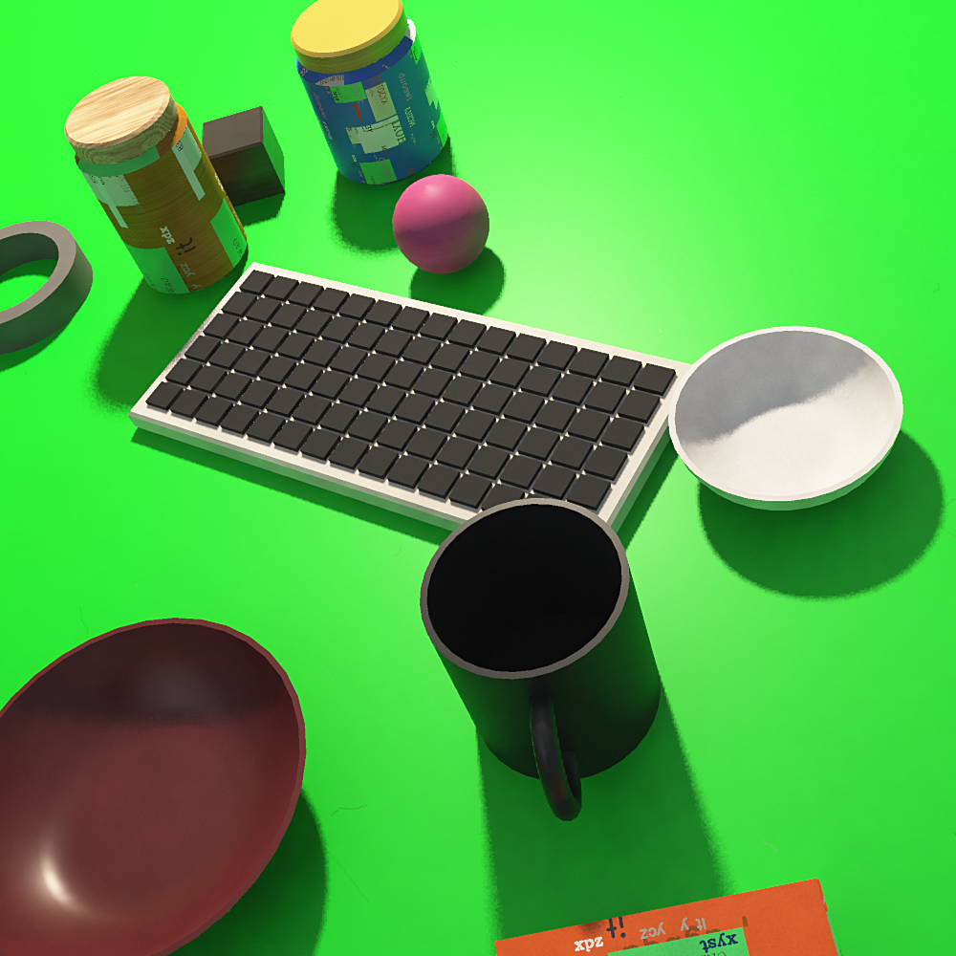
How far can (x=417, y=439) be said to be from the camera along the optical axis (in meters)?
0.68

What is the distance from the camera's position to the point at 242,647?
1.977 ft

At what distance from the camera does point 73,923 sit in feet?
1.84

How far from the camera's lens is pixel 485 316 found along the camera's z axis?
2.386 feet

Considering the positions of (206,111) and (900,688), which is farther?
(206,111)

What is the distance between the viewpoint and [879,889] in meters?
0.50

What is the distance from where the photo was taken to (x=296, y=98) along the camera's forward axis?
3.063 ft

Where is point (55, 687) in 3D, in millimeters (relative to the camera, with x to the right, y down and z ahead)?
(-200, 100, 620)

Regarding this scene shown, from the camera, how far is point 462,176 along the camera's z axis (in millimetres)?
832

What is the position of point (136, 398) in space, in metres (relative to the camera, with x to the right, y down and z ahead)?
(-0.203, -0.048, 0.778)

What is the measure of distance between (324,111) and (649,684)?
43.7 centimetres

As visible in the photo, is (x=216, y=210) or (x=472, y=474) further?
(x=216, y=210)

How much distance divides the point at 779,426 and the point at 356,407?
22.5 cm

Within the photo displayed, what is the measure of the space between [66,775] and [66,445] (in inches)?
8.89

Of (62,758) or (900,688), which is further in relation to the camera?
(62,758)

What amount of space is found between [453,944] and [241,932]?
0.09 metres

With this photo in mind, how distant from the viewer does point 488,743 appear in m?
0.57
